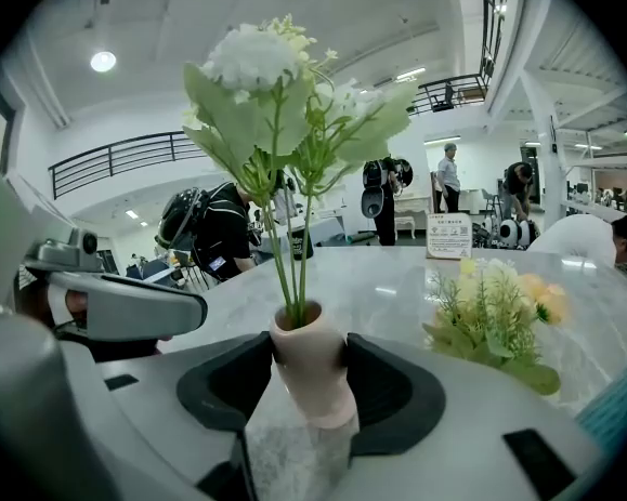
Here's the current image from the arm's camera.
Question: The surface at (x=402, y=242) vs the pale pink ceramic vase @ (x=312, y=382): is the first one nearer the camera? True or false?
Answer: False.

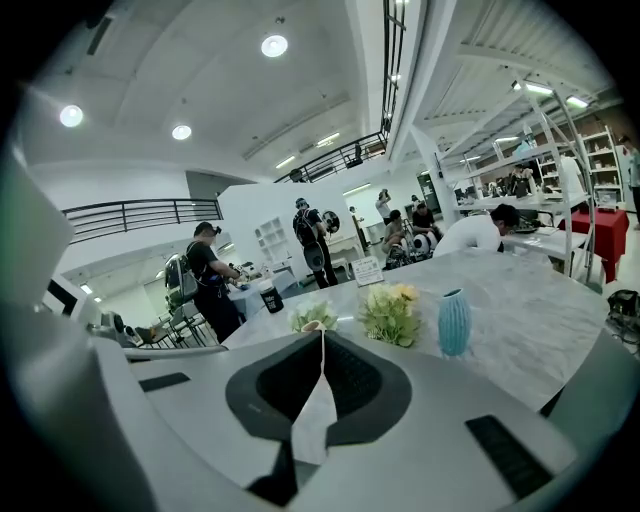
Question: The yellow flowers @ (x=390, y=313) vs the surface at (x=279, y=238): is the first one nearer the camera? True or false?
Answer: True.

